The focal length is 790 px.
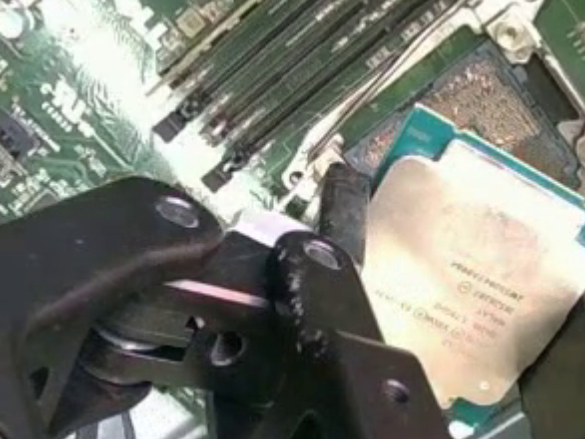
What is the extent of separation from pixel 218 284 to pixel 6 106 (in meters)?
0.193

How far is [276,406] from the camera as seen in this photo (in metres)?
0.097

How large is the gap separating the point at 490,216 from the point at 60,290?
0.077m

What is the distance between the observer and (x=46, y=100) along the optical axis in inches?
10.76

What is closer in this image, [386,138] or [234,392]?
[234,392]

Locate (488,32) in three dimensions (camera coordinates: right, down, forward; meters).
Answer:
(0.061, -0.057, 0.245)

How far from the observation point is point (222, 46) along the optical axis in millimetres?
257

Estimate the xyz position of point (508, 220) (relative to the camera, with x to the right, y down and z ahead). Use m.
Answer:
(0.037, 0.000, 0.135)

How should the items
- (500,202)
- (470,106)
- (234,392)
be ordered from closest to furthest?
(234,392) → (500,202) → (470,106)

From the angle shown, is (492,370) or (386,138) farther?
(386,138)

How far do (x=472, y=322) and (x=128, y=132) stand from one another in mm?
164

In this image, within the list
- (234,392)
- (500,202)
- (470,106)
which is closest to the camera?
(234,392)

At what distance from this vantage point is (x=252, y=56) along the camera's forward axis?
0.256 metres

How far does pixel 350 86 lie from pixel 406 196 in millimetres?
128

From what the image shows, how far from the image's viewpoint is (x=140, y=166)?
0.278 m

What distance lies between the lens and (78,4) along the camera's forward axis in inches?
10.27

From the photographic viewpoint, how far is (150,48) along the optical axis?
0.863 feet

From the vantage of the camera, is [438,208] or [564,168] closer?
[438,208]

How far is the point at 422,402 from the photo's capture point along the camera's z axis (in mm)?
83

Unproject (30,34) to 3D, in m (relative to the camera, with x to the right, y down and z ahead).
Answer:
(-0.080, -0.056, 0.266)

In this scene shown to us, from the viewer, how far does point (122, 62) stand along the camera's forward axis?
0.872 ft

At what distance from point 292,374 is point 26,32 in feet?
0.668
